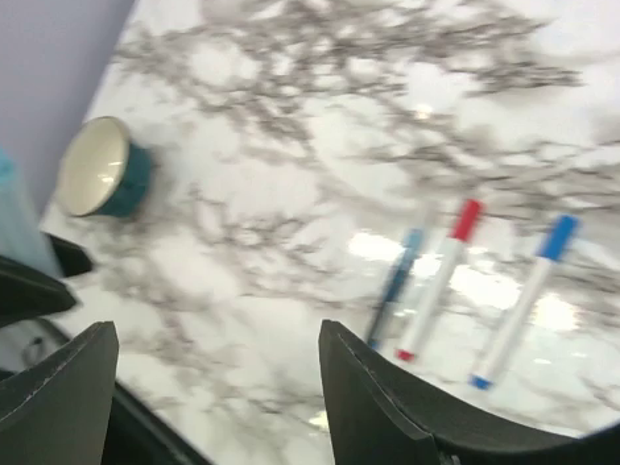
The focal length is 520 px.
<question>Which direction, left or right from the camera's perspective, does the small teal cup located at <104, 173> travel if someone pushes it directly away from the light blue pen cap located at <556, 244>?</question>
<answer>left</answer>
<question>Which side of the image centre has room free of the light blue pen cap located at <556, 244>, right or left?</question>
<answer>left</answer>
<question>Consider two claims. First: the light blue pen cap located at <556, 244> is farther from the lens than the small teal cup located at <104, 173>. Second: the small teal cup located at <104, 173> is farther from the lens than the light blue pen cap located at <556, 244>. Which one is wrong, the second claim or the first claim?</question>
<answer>the first claim</answer>
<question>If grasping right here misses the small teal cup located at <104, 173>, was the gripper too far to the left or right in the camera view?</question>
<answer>right</answer>
